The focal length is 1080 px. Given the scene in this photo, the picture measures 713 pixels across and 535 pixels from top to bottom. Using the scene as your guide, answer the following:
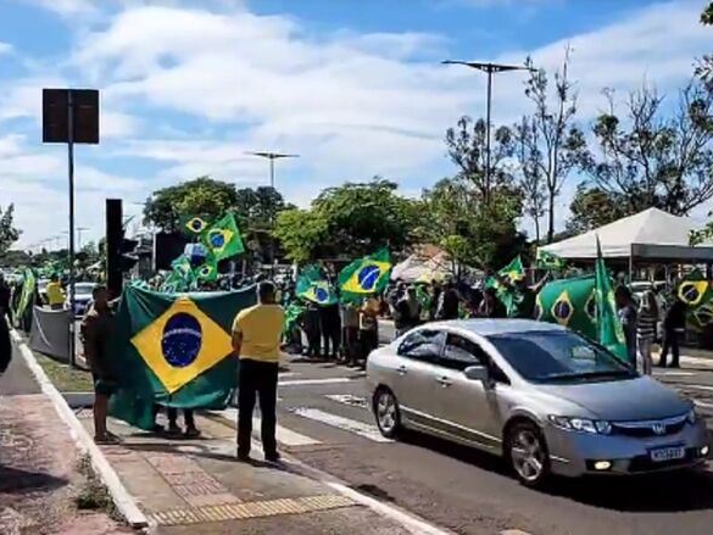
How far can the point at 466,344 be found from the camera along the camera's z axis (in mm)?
11216

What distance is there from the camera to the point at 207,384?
12.1 m

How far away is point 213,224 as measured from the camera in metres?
23.8

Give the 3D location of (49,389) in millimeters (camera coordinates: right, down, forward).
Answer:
(-4459, 1770, 15715)

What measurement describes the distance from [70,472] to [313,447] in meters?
2.95

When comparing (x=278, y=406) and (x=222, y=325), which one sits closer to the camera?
(x=222, y=325)

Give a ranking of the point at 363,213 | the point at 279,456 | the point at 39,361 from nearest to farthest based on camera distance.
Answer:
the point at 279,456 → the point at 39,361 → the point at 363,213

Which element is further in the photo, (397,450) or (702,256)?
(702,256)

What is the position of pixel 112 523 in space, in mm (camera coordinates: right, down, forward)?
(-1766, 1854, 7838)

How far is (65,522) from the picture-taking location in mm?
7908

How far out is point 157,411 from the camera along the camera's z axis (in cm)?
1242

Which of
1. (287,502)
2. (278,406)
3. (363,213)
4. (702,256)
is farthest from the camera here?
(363,213)

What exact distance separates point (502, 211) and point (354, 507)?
122ft

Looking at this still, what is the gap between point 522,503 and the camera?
9.05 m

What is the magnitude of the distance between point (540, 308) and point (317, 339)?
30.2 ft

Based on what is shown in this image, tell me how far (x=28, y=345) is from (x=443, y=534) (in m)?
18.8

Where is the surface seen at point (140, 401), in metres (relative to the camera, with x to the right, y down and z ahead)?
(-2.41, 1.50, 12.10)

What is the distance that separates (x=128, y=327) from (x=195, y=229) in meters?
14.3

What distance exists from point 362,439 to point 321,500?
3664 millimetres

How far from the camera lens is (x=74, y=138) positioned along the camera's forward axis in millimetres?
15124

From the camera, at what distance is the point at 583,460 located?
29.9 ft

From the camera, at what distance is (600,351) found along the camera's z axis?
10.9 metres

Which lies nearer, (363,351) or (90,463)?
(90,463)
